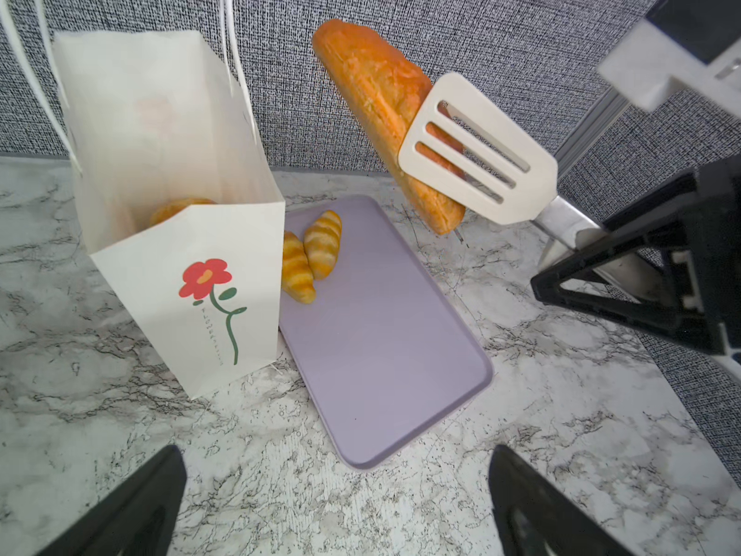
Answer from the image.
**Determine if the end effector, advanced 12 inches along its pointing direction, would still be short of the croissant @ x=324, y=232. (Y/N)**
Y

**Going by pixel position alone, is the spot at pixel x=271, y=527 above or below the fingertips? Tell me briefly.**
The spot at pixel x=271, y=527 appears below the fingertips in the shot.

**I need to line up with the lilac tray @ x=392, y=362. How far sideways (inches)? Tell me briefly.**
Maybe 3.5 inches to the right.

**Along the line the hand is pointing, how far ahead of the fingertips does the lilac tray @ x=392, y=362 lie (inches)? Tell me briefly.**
Approximately 11.4 inches.

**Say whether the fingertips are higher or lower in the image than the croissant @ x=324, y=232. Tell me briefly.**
In the image, the fingertips appear lower than the croissant @ x=324, y=232.

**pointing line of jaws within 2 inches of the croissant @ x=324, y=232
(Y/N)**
N

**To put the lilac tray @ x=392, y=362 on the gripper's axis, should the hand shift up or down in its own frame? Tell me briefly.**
Go down.

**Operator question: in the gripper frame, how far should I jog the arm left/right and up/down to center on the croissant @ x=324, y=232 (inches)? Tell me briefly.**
Go 0.3 inches to the left and 2.6 inches down.

